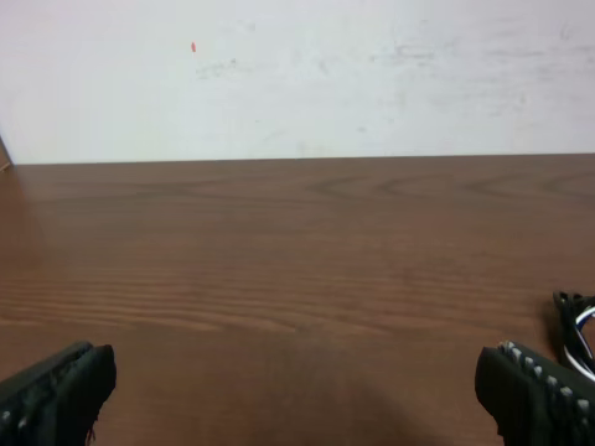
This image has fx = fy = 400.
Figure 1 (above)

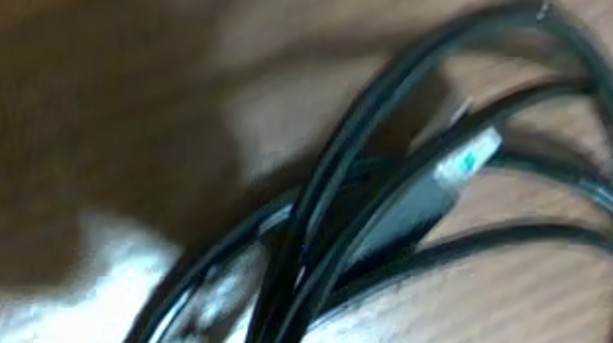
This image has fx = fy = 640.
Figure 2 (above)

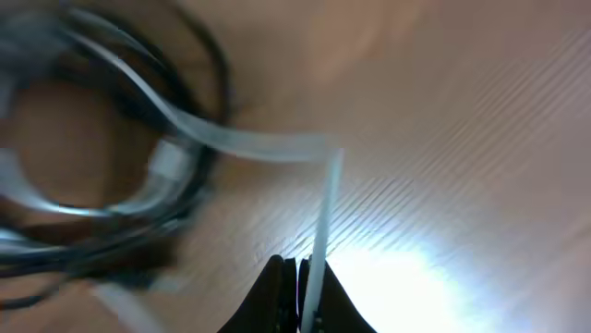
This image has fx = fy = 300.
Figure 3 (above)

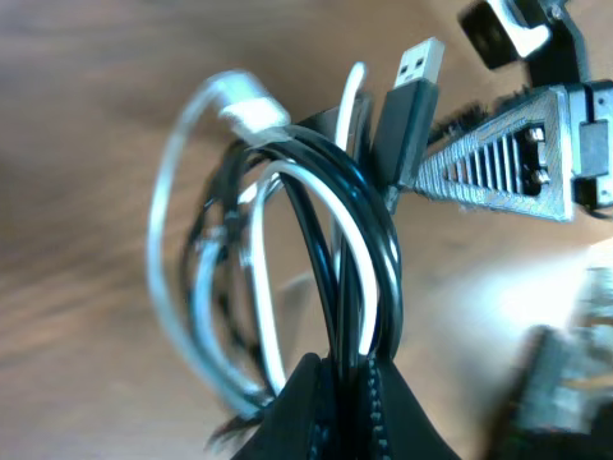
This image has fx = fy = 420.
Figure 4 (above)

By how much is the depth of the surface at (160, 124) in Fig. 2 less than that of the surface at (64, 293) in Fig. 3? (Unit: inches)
1.7 inches
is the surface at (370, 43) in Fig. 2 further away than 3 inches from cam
Yes
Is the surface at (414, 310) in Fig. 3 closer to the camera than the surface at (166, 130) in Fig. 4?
Yes
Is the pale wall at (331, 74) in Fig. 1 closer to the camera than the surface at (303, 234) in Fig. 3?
No
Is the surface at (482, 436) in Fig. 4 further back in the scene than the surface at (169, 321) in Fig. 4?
Yes
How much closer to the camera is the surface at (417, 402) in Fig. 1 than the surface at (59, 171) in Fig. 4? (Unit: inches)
3.8 inches
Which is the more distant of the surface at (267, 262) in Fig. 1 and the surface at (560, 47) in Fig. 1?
The surface at (560, 47) in Fig. 1
